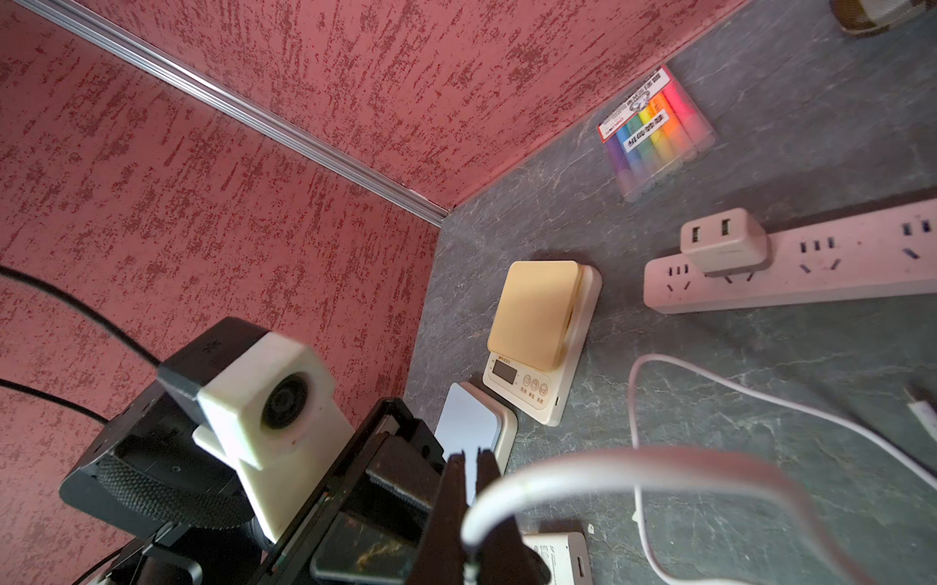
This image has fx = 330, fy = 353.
From the wrist camera's point of view, how high or low is the pink power strip relative to the gripper's aim? A rough figure will do.
2 mm up

Right or left: which way to slide the gripper toward the tan-topped scale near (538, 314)?
right

Is the pink power strip sitting left or right of the fingertips?
right

By how much, and which way, is the two-port charger off to the side of the gripper? A rough figure will do.
173 mm right

Forward distance along the approach axis, fingertips to the tan-topped scale? A rough figure will do.
approximately 282 mm

Forward distance along the approach axis, fingertips to the two-port charger? A rough figure will do.
approximately 150 mm

To point my fingers straight at the two-port charger, up or down in my image?
up

